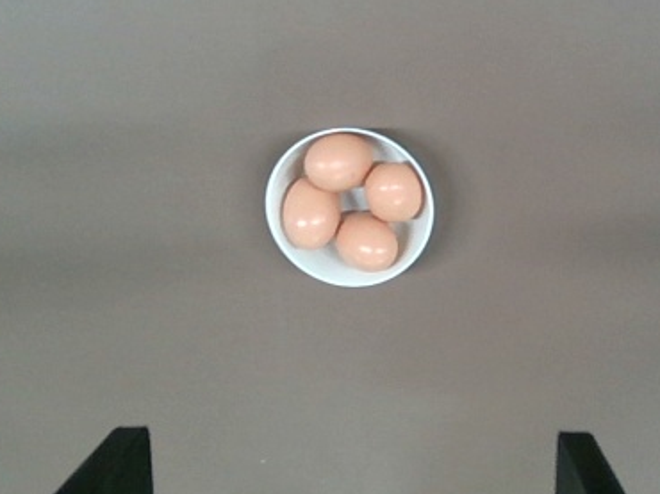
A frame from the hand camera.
Right now, the brown egg near (368, 241) is 326 millimeters from the gripper tips.
